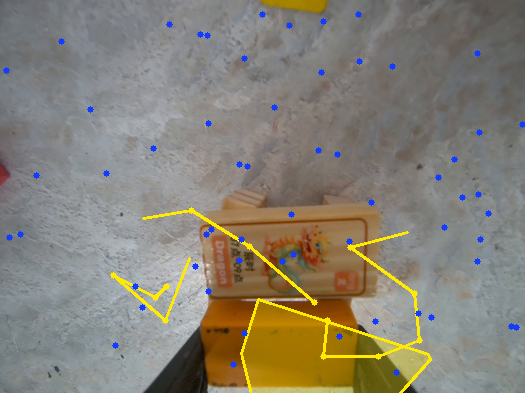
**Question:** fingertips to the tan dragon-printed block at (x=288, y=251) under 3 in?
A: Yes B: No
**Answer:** A: Yes

